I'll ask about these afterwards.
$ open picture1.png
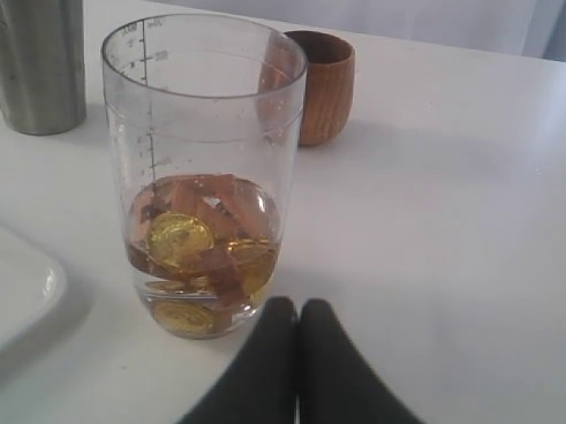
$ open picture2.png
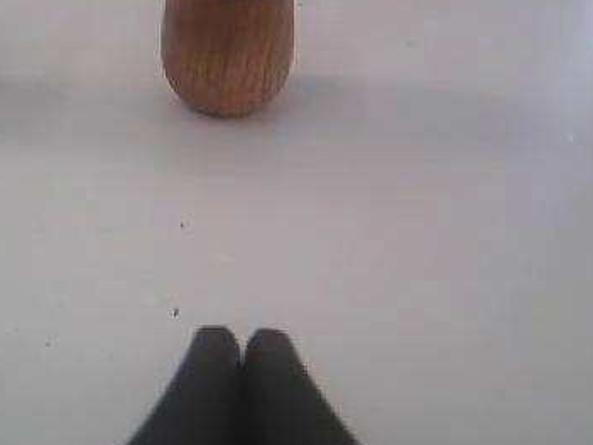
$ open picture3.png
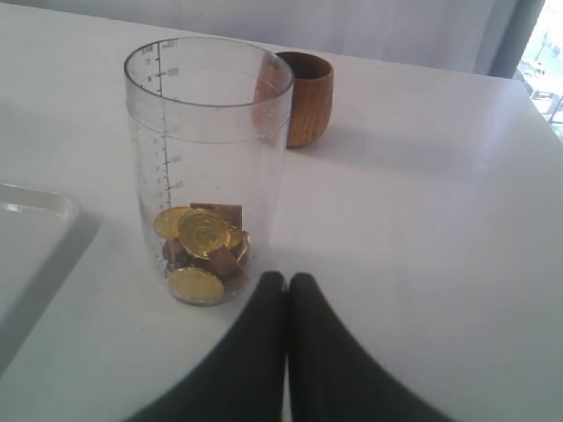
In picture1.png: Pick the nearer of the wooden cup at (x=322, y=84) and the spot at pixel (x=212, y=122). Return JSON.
{"answer": "spot at pixel (x=212, y=122)"}
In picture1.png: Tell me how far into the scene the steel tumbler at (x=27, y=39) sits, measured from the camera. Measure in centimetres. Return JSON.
{"answer_cm": 40.2}
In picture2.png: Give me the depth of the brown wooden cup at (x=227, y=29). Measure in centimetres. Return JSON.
{"answer_cm": 43.0}
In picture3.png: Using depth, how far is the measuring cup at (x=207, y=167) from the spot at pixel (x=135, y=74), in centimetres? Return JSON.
{"answer_cm": 6.3}
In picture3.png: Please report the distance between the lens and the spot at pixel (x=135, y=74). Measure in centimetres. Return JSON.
{"answer_cm": 24.3}
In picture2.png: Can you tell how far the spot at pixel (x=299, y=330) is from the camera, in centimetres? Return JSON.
{"answer_cm": 35.5}
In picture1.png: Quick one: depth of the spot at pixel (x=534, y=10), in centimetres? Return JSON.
{"answer_cm": 72.5}
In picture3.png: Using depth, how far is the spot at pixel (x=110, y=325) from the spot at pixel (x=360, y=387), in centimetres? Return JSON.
{"answer_cm": 26.3}
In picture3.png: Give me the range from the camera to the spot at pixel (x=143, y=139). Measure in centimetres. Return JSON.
{"answer_cm": 23.1}
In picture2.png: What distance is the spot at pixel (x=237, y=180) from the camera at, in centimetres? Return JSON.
{"answer_cm": 43.5}
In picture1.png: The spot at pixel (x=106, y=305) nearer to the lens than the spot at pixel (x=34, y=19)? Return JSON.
{"answer": true}
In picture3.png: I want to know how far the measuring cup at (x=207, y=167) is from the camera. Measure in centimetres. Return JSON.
{"answer_cm": 23.4}
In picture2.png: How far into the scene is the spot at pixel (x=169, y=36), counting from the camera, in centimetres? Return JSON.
{"answer_cm": 45.5}
